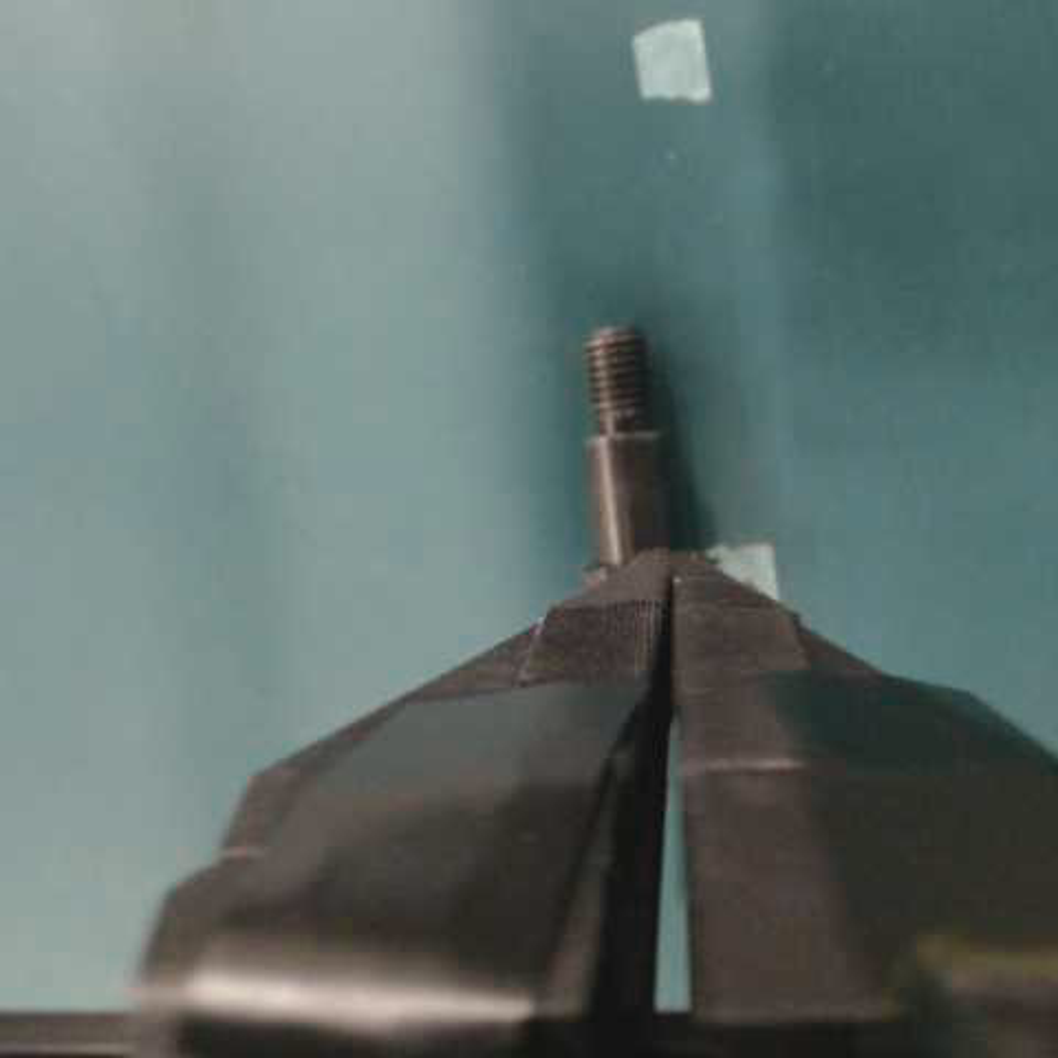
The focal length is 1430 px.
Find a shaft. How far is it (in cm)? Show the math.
Location: (622, 452)
Edge pixels: (589, 447), (659, 443)
Apparent span = √((659 - 589)² + (447 - 443)²) = 70 px
Physical span ≈ 1.3 cm
Depth = focal length × physical span / apparent span = 1430 × 1.3 / 70 = 26.6 cm
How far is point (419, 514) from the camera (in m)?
0.264
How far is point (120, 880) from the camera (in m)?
0.272
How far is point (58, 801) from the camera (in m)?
0.271
